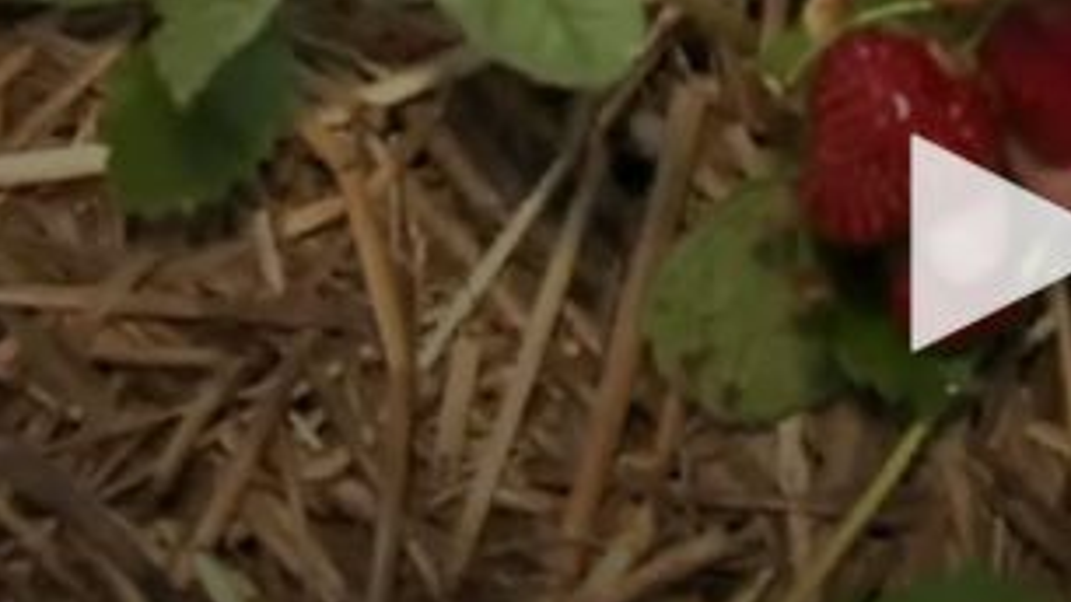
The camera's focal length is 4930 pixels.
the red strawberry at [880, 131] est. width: 2.9 centimeters.
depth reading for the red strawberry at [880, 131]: 71.6 centimeters.
